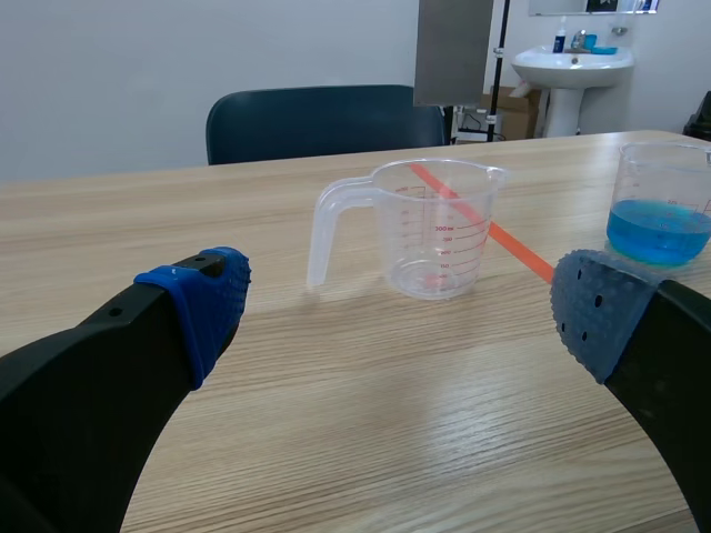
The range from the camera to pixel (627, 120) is 2.33 m.
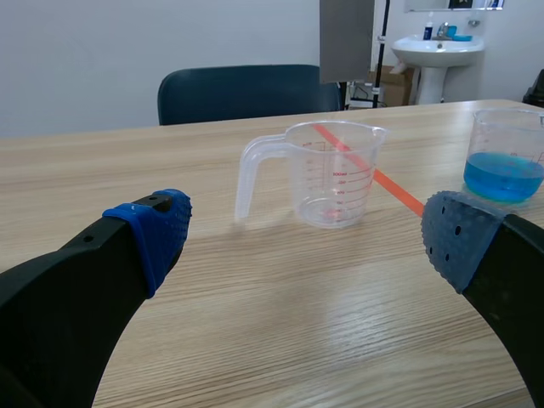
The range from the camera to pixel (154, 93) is 1.07 m.
